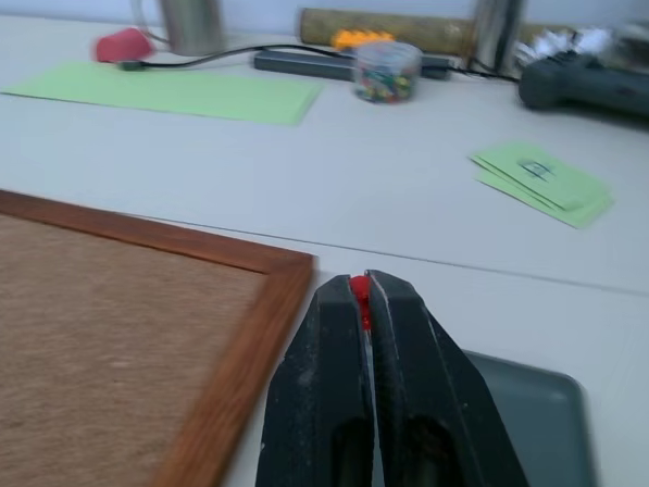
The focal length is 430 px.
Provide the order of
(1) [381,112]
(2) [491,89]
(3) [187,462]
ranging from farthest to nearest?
(2) [491,89] → (1) [381,112] → (3) [187,462]

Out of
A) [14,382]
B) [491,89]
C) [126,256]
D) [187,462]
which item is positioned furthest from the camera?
[491,89]

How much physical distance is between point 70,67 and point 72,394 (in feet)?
1.42

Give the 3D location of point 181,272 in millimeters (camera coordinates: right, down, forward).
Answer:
(-69, 14, 205)

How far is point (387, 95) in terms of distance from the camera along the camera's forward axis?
1.298ft

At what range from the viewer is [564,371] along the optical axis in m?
0.18

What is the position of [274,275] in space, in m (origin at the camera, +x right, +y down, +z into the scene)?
(-0.023, 0.015, 0.201)

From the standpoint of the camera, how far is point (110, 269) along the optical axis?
20.5 centimetres

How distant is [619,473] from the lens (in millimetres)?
148

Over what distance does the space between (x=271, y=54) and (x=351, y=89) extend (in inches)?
4.16

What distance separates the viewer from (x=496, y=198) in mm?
282

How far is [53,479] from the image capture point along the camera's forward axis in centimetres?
13.3

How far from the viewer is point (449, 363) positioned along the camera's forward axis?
6.7 centimetres

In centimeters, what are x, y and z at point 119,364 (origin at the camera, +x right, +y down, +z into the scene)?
(-8.0, 4.8, 16.6)

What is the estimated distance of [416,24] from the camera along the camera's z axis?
1.631 feet

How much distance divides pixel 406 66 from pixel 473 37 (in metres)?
0.13

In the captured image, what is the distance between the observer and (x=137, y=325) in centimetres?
18.0

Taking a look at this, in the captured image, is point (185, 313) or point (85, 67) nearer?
point (185, 313)

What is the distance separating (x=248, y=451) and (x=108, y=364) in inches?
2.55

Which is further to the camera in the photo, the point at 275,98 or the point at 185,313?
the point at 275,98

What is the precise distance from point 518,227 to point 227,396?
195 millimetres

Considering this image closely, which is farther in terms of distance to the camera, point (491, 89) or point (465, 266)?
point (491, 89)

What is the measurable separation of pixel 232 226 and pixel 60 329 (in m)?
0.10
